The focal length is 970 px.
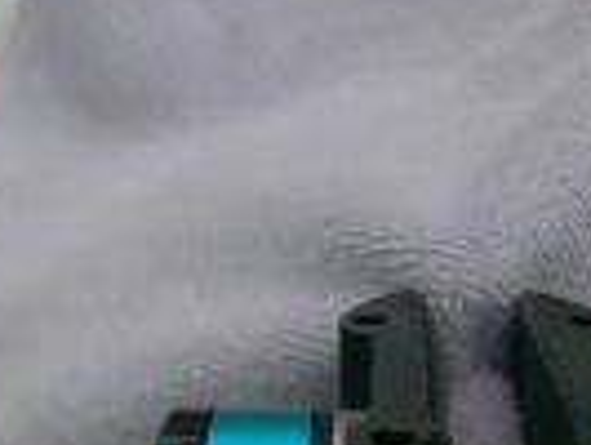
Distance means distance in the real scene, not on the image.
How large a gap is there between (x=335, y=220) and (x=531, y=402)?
0.051 meters

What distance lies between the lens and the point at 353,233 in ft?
0.445

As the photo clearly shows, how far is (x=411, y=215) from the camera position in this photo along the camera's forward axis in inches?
5.08

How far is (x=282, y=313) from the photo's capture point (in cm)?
13.7

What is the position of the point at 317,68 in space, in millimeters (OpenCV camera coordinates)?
(5, -32, 210)

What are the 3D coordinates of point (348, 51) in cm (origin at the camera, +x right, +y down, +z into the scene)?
(1.2, -3.6, 20.8)

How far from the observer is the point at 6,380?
6.89 inches

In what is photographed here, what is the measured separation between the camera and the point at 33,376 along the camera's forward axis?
0.168m

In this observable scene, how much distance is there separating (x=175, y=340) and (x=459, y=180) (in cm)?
4.9

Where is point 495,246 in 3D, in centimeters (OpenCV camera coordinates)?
(2.5, 0.3, 11.7)

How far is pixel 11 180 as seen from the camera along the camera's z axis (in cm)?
22.7

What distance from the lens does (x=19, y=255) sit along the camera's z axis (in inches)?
8.18

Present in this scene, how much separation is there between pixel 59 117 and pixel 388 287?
5.27 inches

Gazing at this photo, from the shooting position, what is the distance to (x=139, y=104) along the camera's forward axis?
8.98 inches

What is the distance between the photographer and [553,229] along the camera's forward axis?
0.120 meters

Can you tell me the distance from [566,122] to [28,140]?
141 mm
